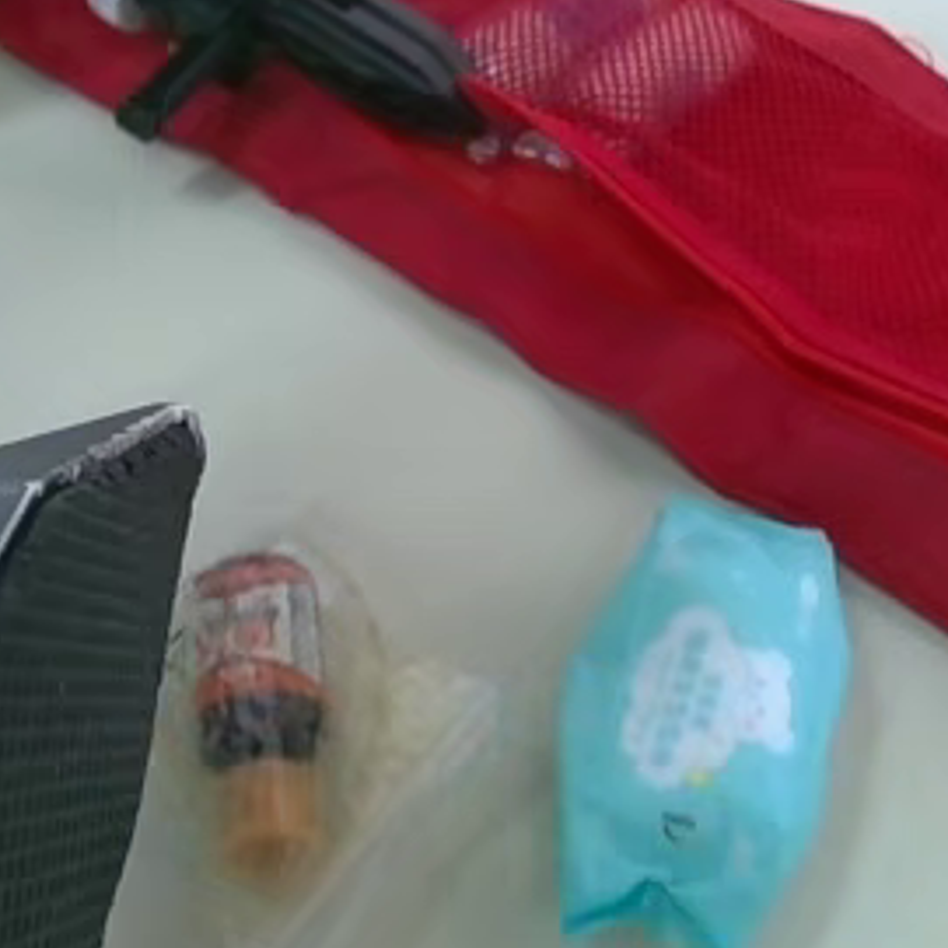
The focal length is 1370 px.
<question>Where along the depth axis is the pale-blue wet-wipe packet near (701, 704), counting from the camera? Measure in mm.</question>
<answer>261 millimetres.</answer>
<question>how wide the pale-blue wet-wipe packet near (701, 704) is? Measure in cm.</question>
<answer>5.1 centimetres.</answer>
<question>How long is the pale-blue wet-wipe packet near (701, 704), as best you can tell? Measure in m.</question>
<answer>0.088 metres.</answer>
